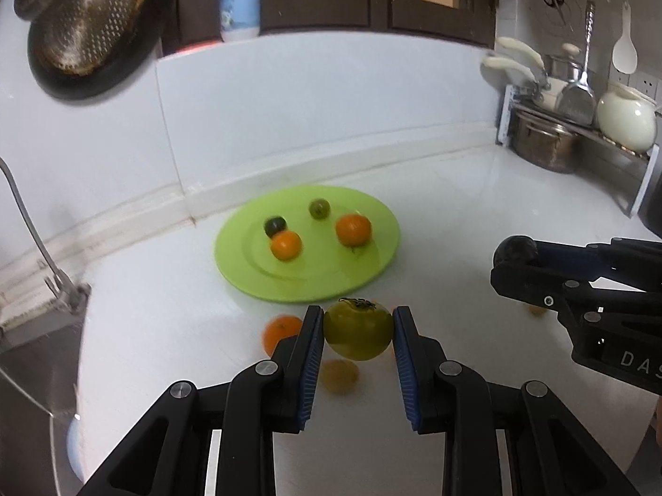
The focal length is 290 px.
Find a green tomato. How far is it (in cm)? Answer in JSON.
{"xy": [357, 325], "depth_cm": 10.7}
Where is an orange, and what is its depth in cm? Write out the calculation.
Position in the image: (286, 242)
Opposite edges: (271, 252), (300, 238)
Apparent size = √((300 − 271)² + (252 − 238)²) = 32 px
True size ≈ 3.4 cm
Distance = focal length × true size ÷ apparent size = 290 × 3.4 ÷ 32 = 30.8 cm
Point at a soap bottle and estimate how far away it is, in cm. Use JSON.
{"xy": [247, 11], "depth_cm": 28.2}
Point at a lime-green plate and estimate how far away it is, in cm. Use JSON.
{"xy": [328, 268], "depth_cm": 30.6}
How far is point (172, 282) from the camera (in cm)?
28.9
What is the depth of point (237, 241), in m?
0.327
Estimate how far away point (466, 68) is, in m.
0.511
